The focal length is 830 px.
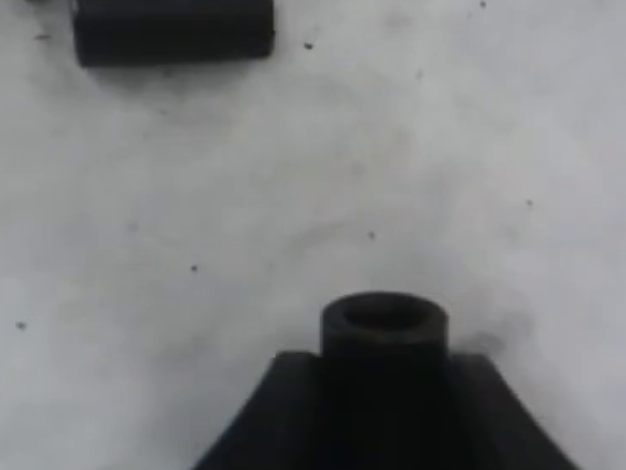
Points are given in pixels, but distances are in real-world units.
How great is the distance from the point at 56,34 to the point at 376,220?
0.240 feet

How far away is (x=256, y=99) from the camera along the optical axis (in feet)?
0.555

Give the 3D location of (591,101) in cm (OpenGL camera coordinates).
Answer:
(6.4, 3.1, -18.8)

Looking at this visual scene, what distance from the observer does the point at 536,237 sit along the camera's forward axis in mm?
189

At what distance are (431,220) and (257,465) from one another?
10.4 cm

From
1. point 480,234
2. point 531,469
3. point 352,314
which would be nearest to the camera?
point 531,469

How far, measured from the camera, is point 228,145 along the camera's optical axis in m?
0.169

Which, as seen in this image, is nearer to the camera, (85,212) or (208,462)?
(208,462)

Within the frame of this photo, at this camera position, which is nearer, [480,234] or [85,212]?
[85,212]

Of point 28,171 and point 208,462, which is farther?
point 28,171

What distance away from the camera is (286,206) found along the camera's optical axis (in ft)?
0.572

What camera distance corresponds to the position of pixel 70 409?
17.1 cm

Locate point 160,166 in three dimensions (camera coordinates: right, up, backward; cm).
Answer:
(-3.0, 1.4, -16.7)

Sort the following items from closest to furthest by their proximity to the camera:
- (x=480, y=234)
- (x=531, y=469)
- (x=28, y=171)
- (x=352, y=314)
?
(x=531, y=469)
(x=352, y=314)
(x=28, y=171)
(x=480, y=234)

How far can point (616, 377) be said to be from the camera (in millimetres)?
200

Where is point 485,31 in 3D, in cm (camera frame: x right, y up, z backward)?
(3.8, 4.5, -17.9)

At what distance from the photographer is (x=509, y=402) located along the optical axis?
0.100m

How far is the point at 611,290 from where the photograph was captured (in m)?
0.196

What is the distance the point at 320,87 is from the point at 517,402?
91 millimetres

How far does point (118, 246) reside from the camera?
6.60 inches

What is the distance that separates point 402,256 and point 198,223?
4.5 centimetres

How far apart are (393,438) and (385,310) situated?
2.1 cm

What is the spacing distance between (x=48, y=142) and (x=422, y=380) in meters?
0.090
